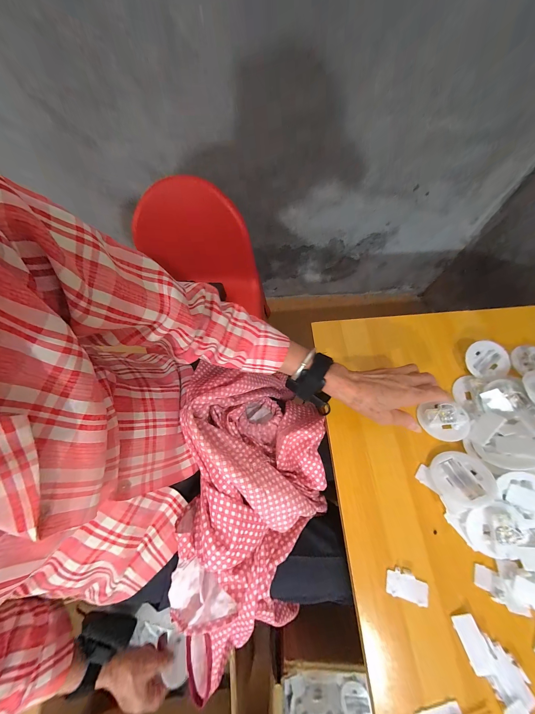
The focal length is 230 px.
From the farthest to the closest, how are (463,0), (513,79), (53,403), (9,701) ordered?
(513,79) > (463,0) > (9,701) > (53,403)

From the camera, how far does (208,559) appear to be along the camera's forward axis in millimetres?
269

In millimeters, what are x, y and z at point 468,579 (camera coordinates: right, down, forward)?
(249, 274, 281)

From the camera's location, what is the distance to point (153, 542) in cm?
31.0

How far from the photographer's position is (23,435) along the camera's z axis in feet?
0.460

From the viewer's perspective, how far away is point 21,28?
37.1 centimetres

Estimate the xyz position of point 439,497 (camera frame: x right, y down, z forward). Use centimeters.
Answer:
(23.6, 19.2, 31.2)

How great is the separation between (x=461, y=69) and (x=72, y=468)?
90.5cm

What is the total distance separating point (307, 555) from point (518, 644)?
0.785ft

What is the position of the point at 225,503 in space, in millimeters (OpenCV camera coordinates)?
(-53, 183, 285)

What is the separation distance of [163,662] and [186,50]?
37.61 inches

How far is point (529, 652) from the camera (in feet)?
0.829

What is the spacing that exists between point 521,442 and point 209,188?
29.09 inches

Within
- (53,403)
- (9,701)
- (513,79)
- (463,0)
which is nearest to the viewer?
(53,403)

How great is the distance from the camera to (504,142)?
0.548m

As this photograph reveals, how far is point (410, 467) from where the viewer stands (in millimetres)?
336

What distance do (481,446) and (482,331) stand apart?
0.212m

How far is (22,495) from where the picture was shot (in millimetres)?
147

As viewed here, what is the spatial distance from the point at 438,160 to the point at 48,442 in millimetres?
939

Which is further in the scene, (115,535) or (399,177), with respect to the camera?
(399,177)

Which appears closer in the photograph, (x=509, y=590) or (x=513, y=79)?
(x=509, y=590)

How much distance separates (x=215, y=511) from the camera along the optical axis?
0.932 ft

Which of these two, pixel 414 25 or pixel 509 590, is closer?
pixel 509 590
